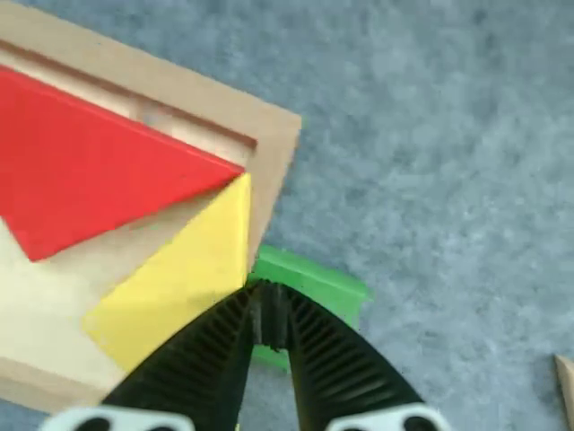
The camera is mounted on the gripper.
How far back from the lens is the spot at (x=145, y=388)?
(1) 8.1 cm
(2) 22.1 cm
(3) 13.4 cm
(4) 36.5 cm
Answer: (1) 8.1 cm
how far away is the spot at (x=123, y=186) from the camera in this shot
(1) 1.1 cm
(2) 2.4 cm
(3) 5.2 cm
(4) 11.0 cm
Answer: (4) 11.0 cm
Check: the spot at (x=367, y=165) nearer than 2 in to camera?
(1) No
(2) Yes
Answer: (1) No
